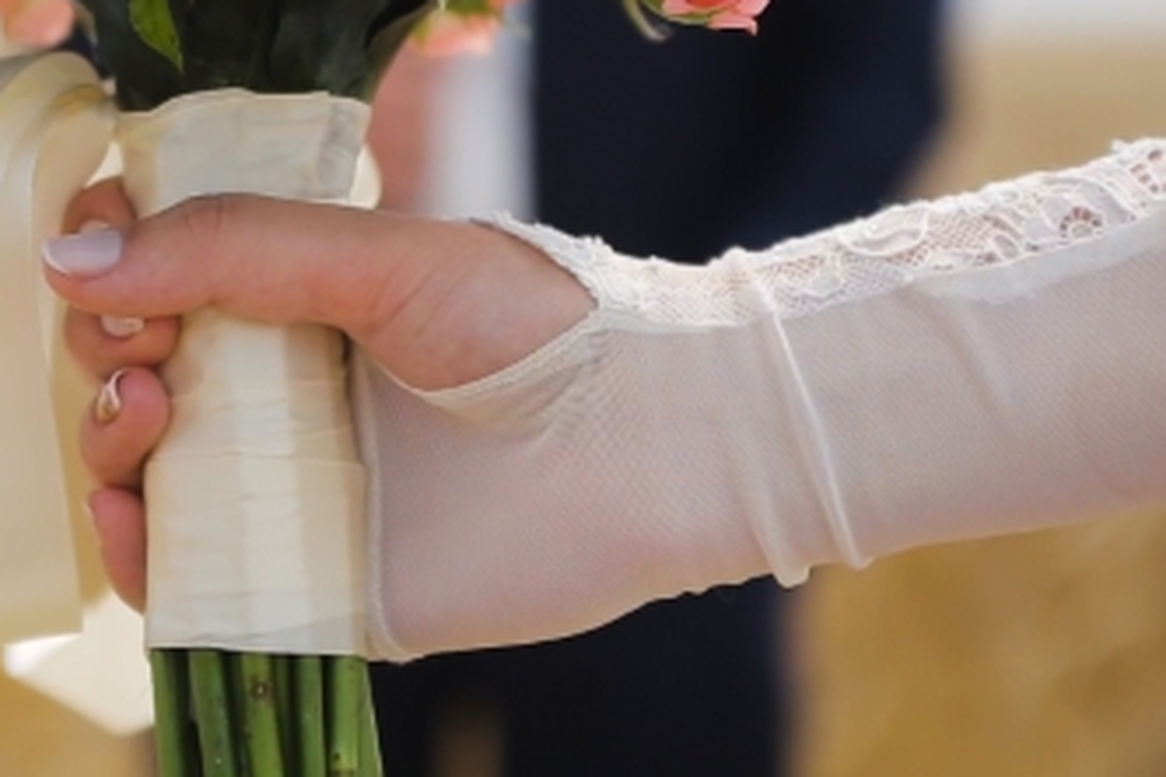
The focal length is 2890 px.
Please compute the straight-line distance between the spot at pixel [866, 502] and the bouquet stem wrap at [253, 400].
[a] 557 millimetres [b] 254 millimetres [c] 115 millimetres [d] 1225 millimetres
Answer: [c] 115 millimetres
Calculate the distance from the spot at pixel [5, 348] to the spot at pixel [1031, 365].
[a] 197 millimetres [b] 662 millimetres [c] 362 millimetres
Answer: [a] 197 millimetres
In this picture, how far from the camera is the spot at pixel [1031, 365]?
[a] 298 millimetres [b] 532 millimetres
Answer: [b] 532 millimetres
please estimate depth for the spot at pixel [5, 348]
[a] 1666 millimetres [b] 575 millimetres [c] 978 millimetres
Answer: [b] 575 millimetres
